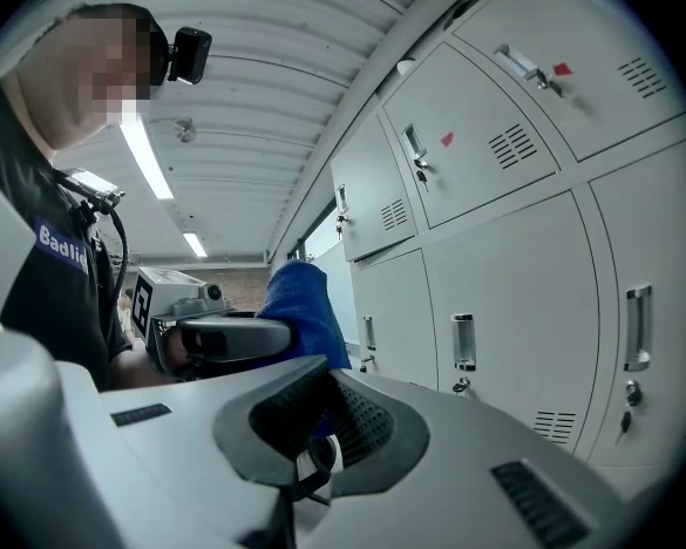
**Give the 3D distance separating the cloth @ (299, 303) and the spot at (210, 263). (Unit: centimetres)**
467.0

**Checking: how far is the cloth @ (299, 303) from my camera right now? (Unit: centimetres)**
13.8

**Depth of the spot at (374, 126) minus depth of the spot at (479, 236)? (Unit: centimetres)**
18.8

**Work out how far the spot at (314, 158) is from the camera's viewpoint. (Unit: centimetres)**
172.9

